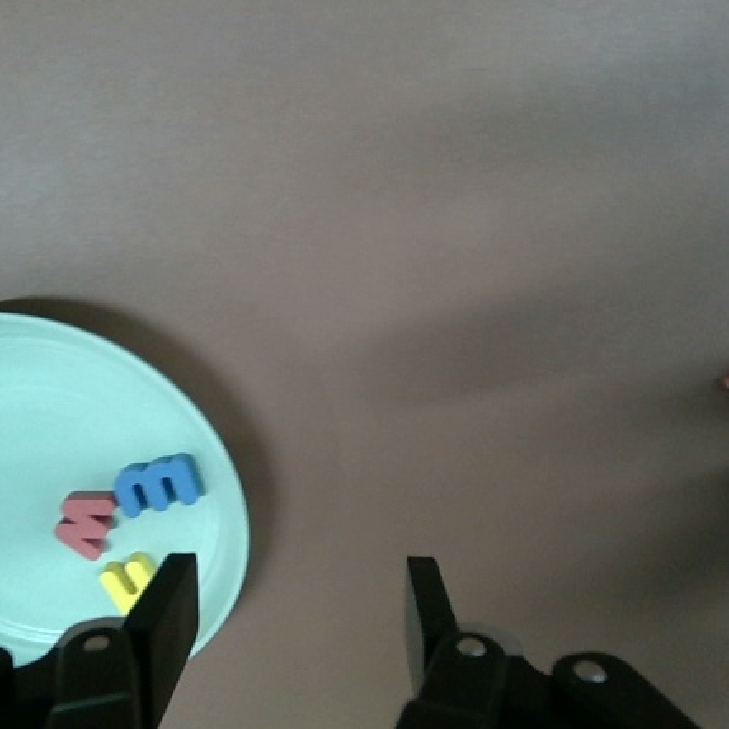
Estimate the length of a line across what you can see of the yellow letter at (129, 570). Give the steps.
Real size ~ 2.8 cm
Endpoints: (110, 598), (142, 553)
Size in pixels = sqrt((142 - 110)**2 + (598 - 553)**2) = 55 px
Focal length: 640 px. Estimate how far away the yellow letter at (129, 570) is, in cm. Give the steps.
Distance from the camera = focal length * real size / size in pixels = 640 * 2.8 / 55 = 32.6 cm
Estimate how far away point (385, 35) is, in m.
0.247
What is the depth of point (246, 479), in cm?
30.7
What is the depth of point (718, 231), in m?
0.273
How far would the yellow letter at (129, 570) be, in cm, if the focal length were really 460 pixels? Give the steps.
Distance from the camera = focal length * real size / size in pixels = 460 * 2.8 / 55 = 23.4 cm
